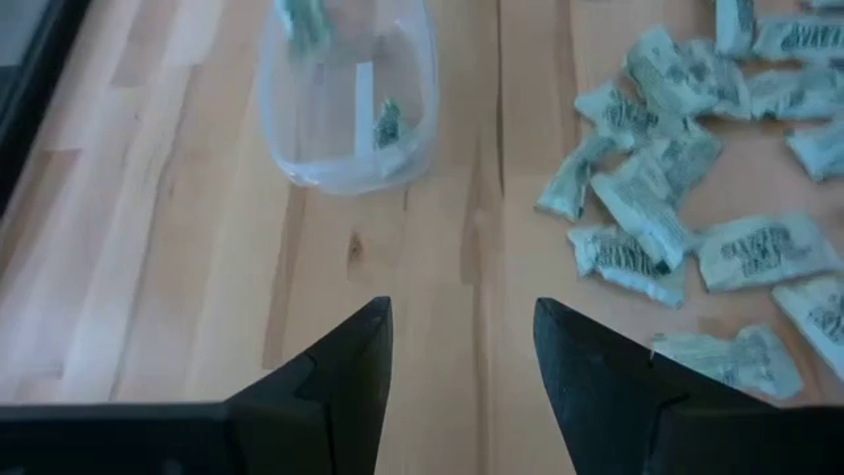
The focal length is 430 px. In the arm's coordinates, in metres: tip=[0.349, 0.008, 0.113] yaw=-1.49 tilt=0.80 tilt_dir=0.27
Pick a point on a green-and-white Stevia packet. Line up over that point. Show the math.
Green-and-white Stevia packet: at (810, 301)
Where the gripper would land: (490, 374)
Error right in the image ~ 0.136 m
Error up in the image ~ 0.024 m
Image right, in the arm's axes = (cos(yaw), sin(yaw)) = (cos(-1.49), sin(-1.49)) = (0.081, -0.997)
Image up, in the arm's axes = (-sin(yaw), cos(yaw)) = (0.997, 0.081)
Move = error right * image right + error up * image up = 0.136 * (0.081, -0.997) + 0.024 * (0.997, 0.081) = (0.035, -0.134) m
Target = tip + move = (0.349, 0.008) + (0.035, -0.134) = (0.384, -0.126) m
Length of the move = sqrt(0.035**2 + (-0.134)**2) = 0.138 m
Lined up already (within 0.02 m)? 0.138 >= 0.02, so no
